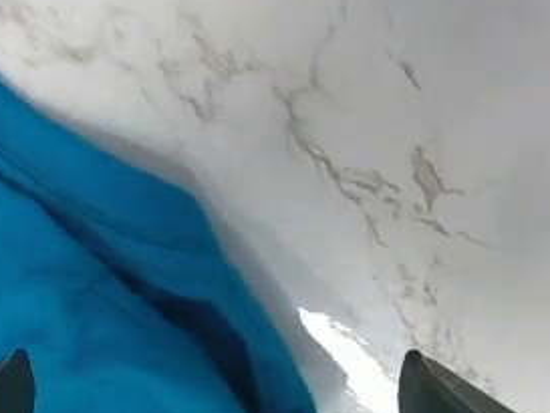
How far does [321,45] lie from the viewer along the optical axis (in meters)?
0.172

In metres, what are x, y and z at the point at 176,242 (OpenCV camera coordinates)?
(-0.024, 0.009, 0.191)

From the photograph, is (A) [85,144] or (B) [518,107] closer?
(B) [518,107]

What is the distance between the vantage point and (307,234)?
0.182 m

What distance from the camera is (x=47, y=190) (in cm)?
19.8

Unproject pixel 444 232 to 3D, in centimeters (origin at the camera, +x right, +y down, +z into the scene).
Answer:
(3.6, 0.6, 17.2)

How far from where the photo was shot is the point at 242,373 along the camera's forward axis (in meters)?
0.191

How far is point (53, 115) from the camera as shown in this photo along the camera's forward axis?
0.196 meters

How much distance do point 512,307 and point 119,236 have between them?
93mm

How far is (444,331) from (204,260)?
0.058 metres

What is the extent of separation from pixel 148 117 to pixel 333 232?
5.2 centimetres

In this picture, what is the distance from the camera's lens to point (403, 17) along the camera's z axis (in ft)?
0.545

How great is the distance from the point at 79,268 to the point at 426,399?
0.332 ft

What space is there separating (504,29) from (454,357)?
0.232 ft

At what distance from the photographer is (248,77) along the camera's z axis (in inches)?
7.04

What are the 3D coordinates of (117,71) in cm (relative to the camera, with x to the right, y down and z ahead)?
(-3.8, -3.2, 18.8)

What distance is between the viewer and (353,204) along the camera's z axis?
0.177 m

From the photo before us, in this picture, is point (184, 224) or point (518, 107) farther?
point (184, 224)

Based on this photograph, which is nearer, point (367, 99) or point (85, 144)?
point (367, 99)

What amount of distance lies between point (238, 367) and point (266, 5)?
3.34 inches

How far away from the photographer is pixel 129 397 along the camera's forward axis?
19.8cm
